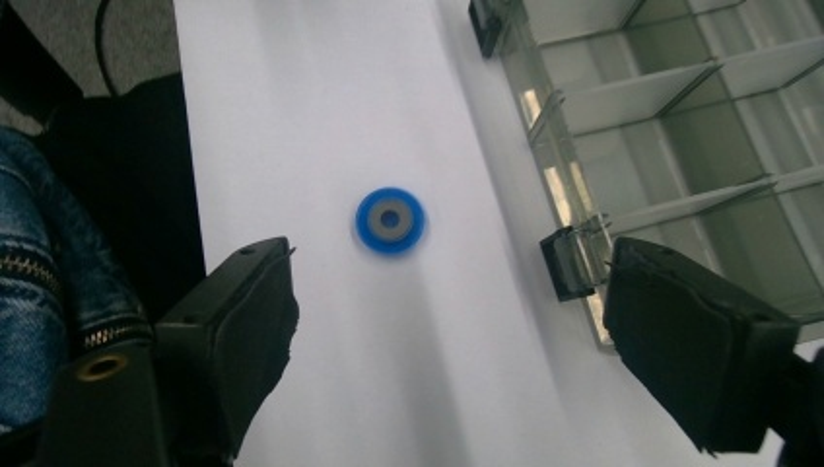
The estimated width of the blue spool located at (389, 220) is 28 mm.
